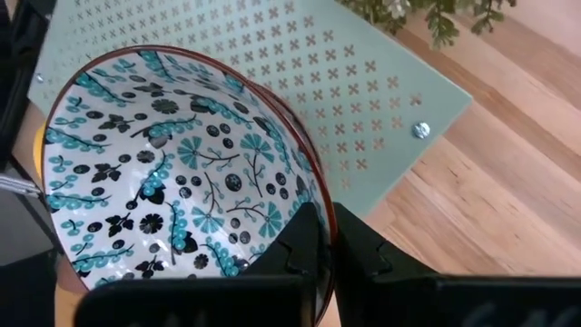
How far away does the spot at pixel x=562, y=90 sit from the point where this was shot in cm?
25.7 centimetres
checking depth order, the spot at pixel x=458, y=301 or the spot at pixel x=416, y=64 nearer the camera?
the spot at pixel x=458, y=301
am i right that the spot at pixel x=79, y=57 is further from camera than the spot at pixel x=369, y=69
yes
